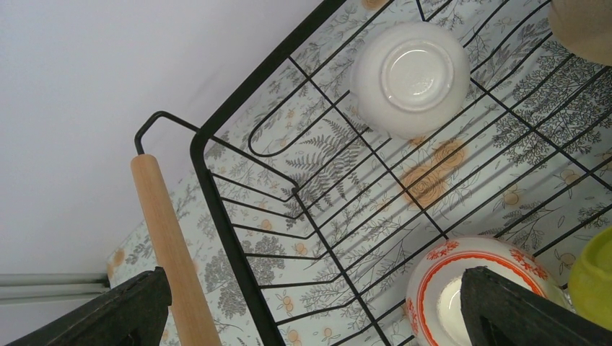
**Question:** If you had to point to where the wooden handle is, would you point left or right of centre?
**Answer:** Left

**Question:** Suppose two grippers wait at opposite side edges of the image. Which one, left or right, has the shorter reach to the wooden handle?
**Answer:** Left

